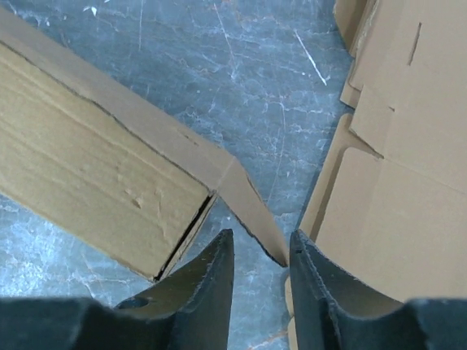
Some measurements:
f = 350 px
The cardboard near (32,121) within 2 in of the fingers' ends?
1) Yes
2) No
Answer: 2) No
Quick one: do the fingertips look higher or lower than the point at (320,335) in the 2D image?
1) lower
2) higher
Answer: 2) higher
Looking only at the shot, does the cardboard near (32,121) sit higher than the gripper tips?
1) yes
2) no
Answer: 1) yes
